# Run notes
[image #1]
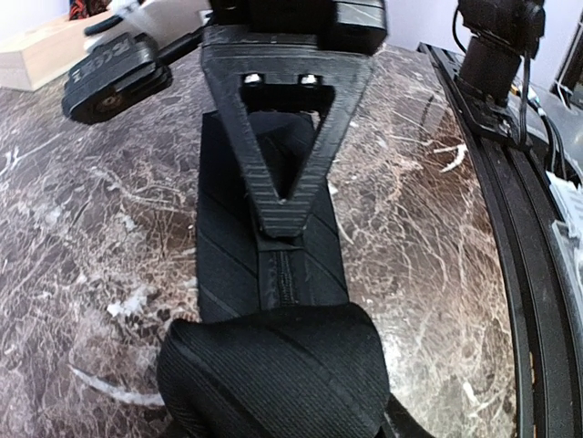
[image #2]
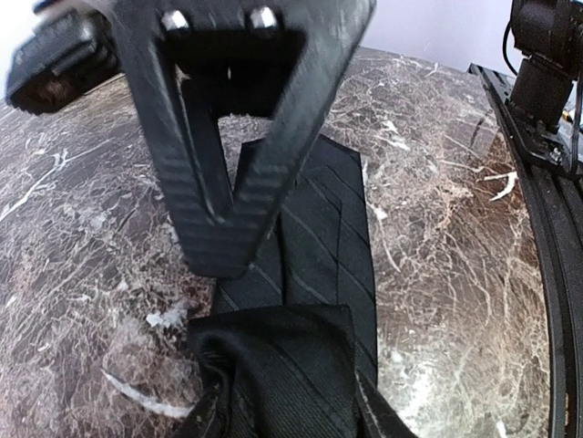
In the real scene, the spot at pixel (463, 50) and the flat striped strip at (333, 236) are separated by 19.0 in, point to point.
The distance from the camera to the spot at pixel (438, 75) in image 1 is 12.9 in.
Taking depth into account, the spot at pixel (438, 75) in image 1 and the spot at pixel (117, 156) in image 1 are 14.2 in apart.
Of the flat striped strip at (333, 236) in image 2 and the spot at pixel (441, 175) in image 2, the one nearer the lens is the flat striped strip at (333, 236) in image 2.
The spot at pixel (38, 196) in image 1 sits 5.9 in from the camera.
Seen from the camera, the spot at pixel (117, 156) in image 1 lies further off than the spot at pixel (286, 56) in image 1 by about 2.9 in.
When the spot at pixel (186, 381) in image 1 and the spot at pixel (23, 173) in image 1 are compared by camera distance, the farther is the spot at pixel (23, 173) in image 1.
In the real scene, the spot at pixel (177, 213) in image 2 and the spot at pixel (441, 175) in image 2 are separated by 6.9 in, point to point.
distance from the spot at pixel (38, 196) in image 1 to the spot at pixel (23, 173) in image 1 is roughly 1.5 in
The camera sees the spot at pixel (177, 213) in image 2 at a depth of 2.8 in.
